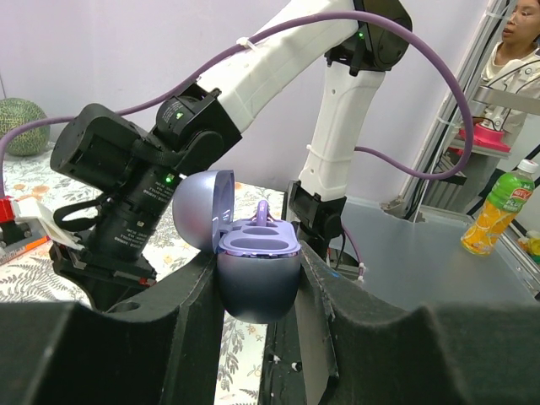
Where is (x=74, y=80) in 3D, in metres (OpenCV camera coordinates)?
(-0.450, -0.298, 0.780)

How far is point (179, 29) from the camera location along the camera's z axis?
0.701 m

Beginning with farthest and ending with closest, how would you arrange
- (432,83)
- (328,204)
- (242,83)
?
1. (432,83)
2. (328,204)
3. (242,83)

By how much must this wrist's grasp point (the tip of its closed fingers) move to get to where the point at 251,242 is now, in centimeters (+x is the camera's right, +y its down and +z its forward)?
(-0.2, -0.6, -3.9)

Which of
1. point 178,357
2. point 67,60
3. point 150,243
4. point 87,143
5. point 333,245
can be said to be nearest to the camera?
point 178,357

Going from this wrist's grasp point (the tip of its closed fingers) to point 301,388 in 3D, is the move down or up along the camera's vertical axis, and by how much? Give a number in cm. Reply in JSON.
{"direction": "down", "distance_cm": 20.4}

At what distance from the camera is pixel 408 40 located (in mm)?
344

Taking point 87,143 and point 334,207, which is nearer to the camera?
point 87,143

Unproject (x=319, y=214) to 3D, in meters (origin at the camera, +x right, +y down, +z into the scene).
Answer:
(0.088, 0.014, 0.519)

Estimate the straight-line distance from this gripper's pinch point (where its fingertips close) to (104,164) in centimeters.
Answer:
20.3

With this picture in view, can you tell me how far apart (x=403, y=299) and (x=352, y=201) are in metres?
0.325

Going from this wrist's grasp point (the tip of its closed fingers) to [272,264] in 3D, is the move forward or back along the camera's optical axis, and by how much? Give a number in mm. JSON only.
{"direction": "back", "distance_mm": 51}

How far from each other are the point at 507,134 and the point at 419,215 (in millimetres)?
912

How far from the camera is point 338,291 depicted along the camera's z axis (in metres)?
0.086

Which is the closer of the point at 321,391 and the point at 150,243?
the point at 321,391

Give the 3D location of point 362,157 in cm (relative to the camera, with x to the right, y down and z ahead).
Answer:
(24.3, -11.8, 81.1)

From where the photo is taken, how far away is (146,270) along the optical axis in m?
0.347

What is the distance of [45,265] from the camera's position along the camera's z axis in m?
0.484

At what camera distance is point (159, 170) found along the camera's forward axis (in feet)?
1.030

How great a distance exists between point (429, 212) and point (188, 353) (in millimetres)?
910

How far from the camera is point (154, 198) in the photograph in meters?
0.324

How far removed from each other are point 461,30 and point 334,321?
791 millimetres

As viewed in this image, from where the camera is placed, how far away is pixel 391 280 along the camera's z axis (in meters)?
0.606

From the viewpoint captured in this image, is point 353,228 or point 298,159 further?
point 298,159

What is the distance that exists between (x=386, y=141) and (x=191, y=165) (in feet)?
1.971

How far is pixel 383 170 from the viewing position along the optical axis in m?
0.819

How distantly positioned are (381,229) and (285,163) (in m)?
0.280
